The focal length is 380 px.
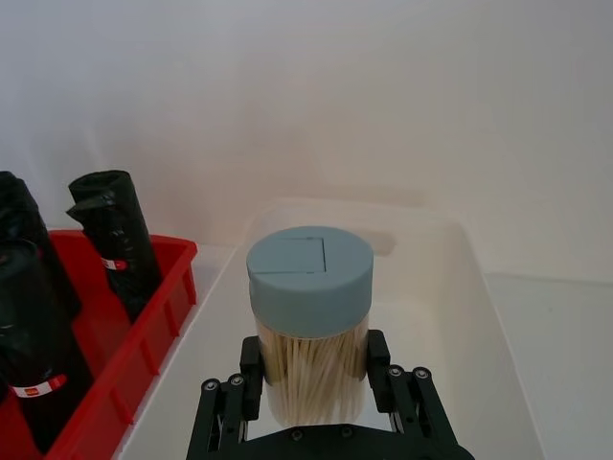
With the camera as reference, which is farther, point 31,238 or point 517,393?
point 31,238

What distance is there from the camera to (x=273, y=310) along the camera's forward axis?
0.131 metres

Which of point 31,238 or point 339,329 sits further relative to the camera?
point 31,238

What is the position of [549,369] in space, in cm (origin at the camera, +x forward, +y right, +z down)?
(34.4, 22.5, 12.8)

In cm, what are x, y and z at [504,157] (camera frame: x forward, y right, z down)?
(38.5, 20.5, -7.5)

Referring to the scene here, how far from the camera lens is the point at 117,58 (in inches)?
15.75

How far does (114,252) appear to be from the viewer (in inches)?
12.67

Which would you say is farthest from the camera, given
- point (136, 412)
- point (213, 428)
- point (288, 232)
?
point (136, 412)

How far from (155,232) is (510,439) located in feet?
1.530

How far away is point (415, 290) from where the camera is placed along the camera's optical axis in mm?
396

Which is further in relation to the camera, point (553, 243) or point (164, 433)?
point (553, 243)

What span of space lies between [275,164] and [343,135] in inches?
3.38

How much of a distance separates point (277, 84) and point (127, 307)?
10.37 inches

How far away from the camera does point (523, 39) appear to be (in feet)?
1.072

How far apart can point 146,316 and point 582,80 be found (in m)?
0.432

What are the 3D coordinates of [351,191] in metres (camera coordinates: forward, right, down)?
(0.438, 0.053, -0.045)

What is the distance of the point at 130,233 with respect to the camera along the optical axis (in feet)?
1.051

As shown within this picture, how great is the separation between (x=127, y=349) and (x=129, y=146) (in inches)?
10.66

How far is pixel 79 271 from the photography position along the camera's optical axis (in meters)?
0.424

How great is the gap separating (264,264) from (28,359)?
0.194 m

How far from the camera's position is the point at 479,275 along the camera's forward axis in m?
0.280

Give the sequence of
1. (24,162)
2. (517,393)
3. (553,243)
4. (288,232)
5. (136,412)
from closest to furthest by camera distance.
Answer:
(288,232), (517,393), (136,412), (553,243), (24,162)

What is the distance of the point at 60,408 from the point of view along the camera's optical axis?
10.23 inches
